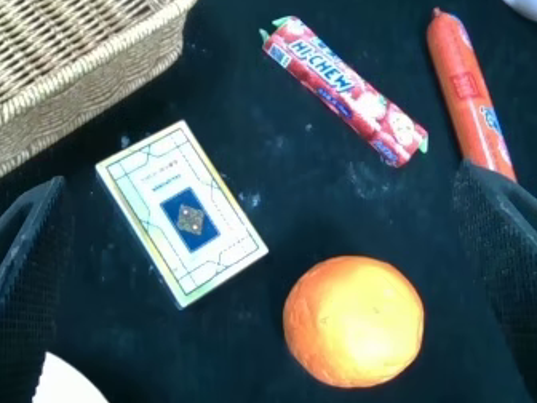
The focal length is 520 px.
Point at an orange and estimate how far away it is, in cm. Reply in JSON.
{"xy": [352, 311], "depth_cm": 25.0}
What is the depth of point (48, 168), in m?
0.304
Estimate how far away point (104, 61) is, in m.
0.262
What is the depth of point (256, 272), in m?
0.313
